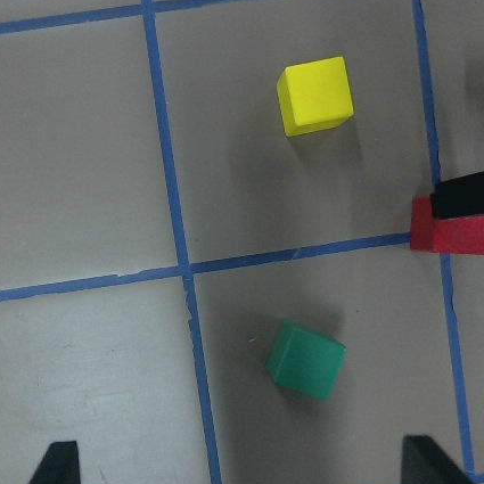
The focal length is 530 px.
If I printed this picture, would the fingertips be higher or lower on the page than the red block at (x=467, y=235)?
Lower.
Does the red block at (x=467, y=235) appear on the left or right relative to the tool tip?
Right.
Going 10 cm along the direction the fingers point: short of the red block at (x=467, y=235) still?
Yes.
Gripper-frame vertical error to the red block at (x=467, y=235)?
4.6 cm up.
